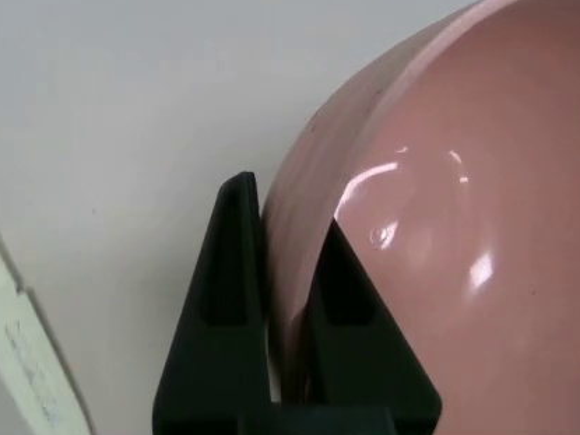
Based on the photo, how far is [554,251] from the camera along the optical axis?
162 mm

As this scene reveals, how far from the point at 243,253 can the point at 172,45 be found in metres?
0.275

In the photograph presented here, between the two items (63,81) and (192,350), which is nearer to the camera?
(192,350)

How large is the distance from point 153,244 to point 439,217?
168 millimetres

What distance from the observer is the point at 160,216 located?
0.889ft

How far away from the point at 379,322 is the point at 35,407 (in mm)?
207

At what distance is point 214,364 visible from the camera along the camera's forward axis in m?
0.070

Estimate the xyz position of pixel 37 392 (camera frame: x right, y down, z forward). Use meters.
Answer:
(-0.125, 0.087, 0.213)

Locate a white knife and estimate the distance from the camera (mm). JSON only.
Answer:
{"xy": [0, 337], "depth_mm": 216}

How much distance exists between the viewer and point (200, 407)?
0.209 feet

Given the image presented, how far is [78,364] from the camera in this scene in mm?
230

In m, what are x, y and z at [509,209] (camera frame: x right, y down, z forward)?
(0.072, -0.003, 0.161)

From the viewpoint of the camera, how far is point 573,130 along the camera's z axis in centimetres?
14.6

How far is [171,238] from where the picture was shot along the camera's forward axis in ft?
0.880

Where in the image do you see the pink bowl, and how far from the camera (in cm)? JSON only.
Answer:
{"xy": [489, 225], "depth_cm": 16.3}

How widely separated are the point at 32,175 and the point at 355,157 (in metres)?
0.245

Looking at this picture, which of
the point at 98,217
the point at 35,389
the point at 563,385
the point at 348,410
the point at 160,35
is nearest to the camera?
the point at 348,410

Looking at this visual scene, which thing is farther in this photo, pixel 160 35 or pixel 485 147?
pixel 160 35

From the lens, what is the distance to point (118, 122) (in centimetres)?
28.7
